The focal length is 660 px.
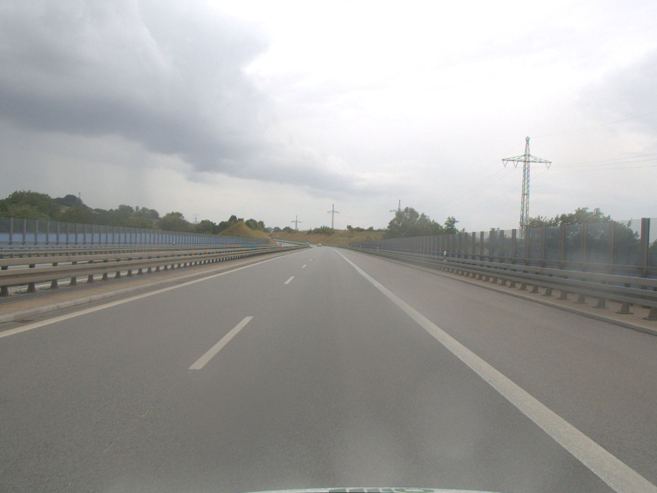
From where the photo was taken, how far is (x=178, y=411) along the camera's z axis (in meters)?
6.11

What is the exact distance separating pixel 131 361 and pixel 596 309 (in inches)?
451

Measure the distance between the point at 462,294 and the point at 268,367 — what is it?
45.0 ft

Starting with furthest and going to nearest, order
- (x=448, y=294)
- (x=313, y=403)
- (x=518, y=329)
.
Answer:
(x=448, y=294) > (x=518, y=329) > (x=313, y=403)

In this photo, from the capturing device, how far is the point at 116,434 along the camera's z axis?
5.39 meters

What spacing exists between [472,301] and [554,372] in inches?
411

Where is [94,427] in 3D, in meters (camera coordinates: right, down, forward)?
(-1.94, 1.43, 5.57)

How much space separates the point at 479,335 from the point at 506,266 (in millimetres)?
14808

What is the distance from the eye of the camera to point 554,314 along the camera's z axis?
50.3ft

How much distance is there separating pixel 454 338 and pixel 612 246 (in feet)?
31.9

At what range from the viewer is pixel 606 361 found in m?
8.87

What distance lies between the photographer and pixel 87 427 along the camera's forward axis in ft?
18.3

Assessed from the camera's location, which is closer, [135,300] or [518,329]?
[518,329]

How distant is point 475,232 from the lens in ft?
120

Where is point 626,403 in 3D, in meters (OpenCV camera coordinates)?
(2.98, 1.49, 6.56)

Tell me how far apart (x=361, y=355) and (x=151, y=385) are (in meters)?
3.12

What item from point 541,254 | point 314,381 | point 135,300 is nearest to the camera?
point 314,381

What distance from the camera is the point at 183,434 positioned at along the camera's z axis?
5448 mm

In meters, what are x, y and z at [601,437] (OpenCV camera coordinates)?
(2.25, 1.50, 5.40)

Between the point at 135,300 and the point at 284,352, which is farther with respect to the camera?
the point at 135,300

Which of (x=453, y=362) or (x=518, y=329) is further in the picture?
(x=518, y=329)

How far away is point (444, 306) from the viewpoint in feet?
56.0

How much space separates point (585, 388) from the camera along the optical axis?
7.28 metres
